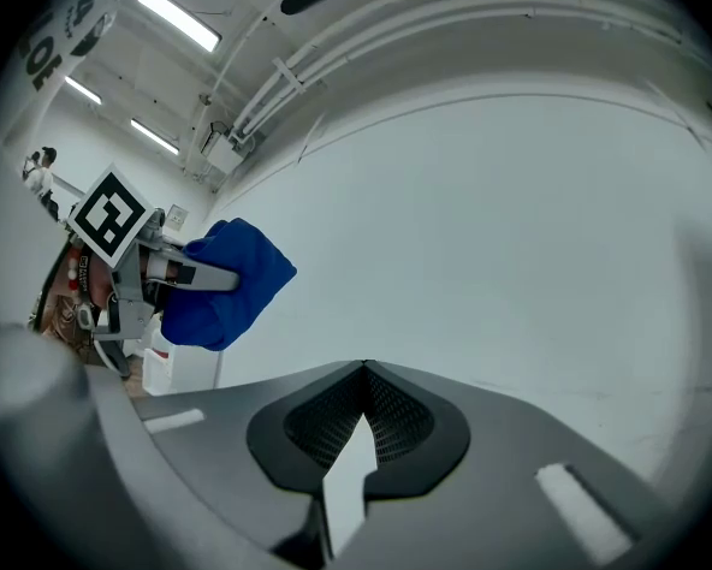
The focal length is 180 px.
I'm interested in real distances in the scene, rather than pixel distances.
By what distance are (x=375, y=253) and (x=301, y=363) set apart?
0.45 m

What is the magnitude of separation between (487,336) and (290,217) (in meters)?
1.00

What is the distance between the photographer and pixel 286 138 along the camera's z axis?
174.9 cm

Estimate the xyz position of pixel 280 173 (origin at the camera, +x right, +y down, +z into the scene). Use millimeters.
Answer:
(-620, -891, 1278)

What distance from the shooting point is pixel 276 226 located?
98.8cm

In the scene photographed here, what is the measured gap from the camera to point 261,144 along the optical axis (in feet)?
7.25

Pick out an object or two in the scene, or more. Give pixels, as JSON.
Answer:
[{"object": "blue cloth", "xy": [253, 268]}]

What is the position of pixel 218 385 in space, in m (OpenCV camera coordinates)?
(-0.835, 0.611, 0.892)

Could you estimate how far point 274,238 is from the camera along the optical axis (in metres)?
0.95

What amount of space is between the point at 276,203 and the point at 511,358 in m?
1.38

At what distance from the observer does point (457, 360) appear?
35.8cm

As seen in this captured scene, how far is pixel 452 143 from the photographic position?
1.656 ft

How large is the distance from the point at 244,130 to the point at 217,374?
8.000 ft

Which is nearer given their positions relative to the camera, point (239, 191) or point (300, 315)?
point (300, 315)

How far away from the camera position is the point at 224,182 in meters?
3.19

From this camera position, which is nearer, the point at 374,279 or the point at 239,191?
the point at 374,279

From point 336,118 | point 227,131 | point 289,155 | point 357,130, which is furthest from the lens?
point 227,131

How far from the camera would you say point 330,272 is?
0.64 metres
